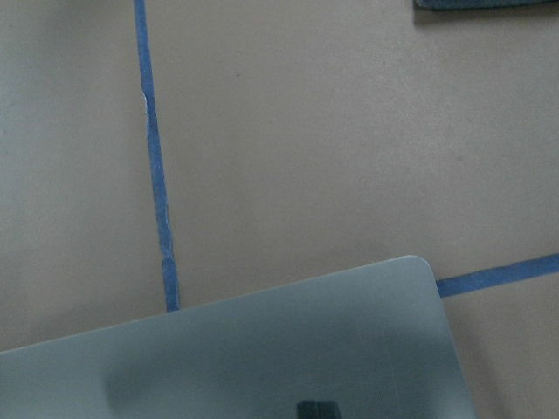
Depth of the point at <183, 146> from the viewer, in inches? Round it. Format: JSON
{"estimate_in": 12}

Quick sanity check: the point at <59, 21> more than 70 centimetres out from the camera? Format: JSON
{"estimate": false}

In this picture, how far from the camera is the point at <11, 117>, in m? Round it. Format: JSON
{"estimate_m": 0.35}

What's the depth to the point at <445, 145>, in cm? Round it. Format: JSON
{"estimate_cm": 27}

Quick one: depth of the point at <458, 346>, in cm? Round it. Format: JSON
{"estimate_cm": 23}

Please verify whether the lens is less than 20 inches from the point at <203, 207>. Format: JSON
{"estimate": true}

